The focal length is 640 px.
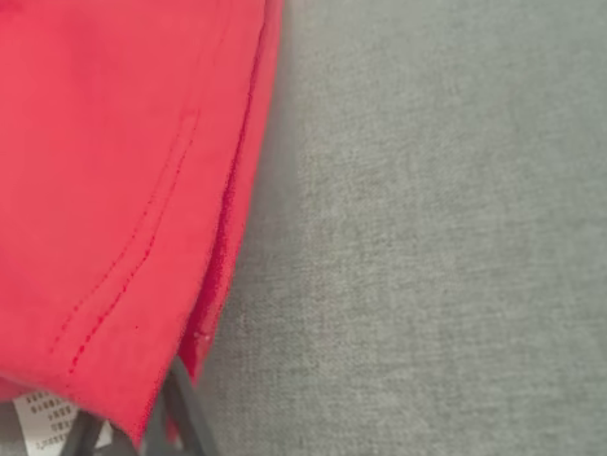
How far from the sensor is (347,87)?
0.627ft

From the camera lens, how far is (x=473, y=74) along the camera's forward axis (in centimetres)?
18.3

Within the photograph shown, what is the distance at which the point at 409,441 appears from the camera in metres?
0.131

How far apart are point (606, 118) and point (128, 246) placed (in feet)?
0.365

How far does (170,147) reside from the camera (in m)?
0.176

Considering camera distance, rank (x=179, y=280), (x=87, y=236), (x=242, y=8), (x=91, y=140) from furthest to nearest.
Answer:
(x=242, y=8)
(x=91, y=140)
(x=87, y=236)
(x=179, y=280)

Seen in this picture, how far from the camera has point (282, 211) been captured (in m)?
0.169

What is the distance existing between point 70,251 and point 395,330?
0.079m

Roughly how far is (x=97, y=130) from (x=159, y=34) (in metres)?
0.046

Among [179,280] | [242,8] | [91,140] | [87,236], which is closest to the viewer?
[179,280]

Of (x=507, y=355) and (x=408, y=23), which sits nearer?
(x=507, y=355)

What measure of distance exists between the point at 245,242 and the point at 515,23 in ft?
0.298

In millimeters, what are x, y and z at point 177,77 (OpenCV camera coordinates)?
(-38, -46, 199)

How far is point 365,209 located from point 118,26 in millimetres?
121

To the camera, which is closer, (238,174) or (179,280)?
(179,280)

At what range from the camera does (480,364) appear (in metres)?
0.137

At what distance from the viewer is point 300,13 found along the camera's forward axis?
0.218m

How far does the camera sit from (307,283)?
0.155m

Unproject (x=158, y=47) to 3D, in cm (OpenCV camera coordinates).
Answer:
(-4.7, -5.9, 21.2)

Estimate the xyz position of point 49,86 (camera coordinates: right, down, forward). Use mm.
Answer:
(-87, -50, 215)

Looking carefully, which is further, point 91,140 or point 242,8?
point 242,8

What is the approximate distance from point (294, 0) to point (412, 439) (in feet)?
0.490

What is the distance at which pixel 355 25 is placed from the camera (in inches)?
8.15
